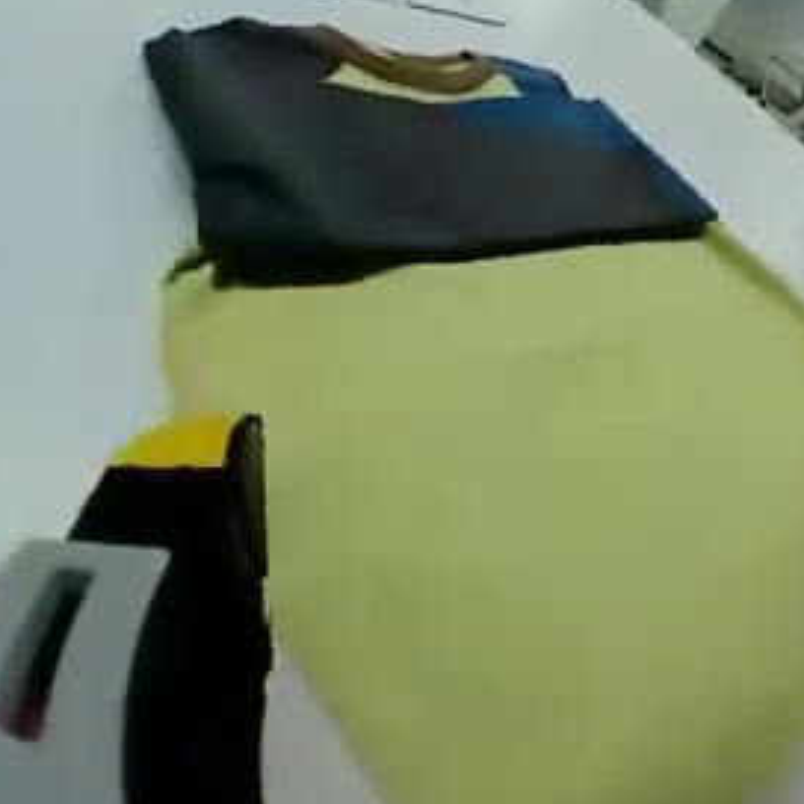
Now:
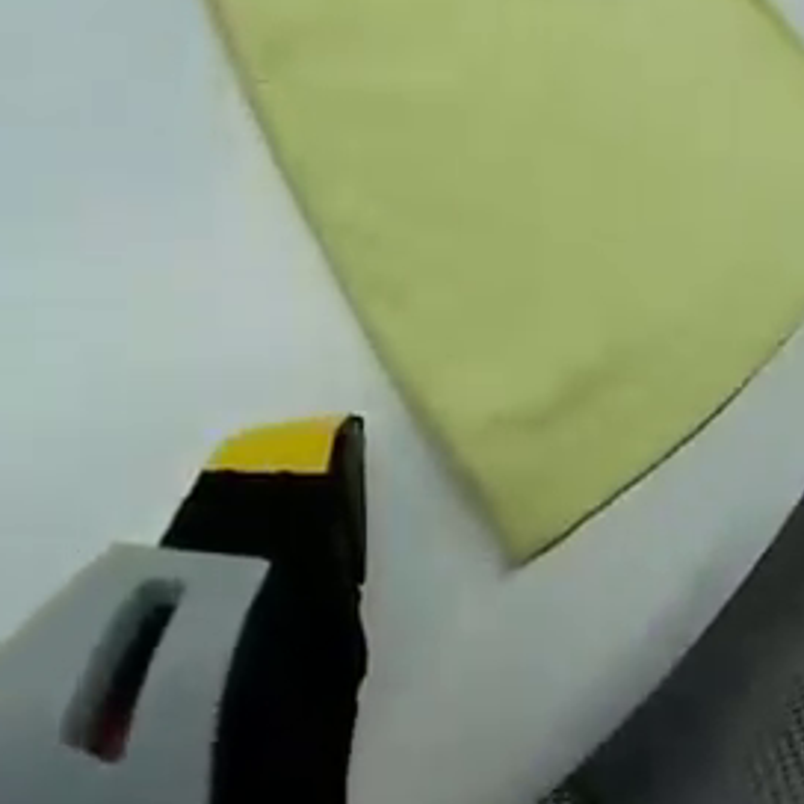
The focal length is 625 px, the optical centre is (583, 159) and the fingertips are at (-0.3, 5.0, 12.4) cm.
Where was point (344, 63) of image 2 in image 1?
[350, 526]
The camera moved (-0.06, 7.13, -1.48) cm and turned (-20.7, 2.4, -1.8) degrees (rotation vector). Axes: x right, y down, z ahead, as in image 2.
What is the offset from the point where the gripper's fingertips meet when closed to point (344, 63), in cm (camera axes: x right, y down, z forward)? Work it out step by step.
Match in image 1: (350, 526)
Lens distortion: too large to triangulate
Estimated depth ≈ 17.9 cm
Right of the camera ≈ -7.3 cm
Down from the camera ≈ -2.9 cm
From the fingertips = (right, down, depth) − fingertips = (-7.3, -2.9, 17.9) − (-0.3, 5.0, 12.4) = (-7.0, -7.9, 5.5) cm
Between the fingers? no
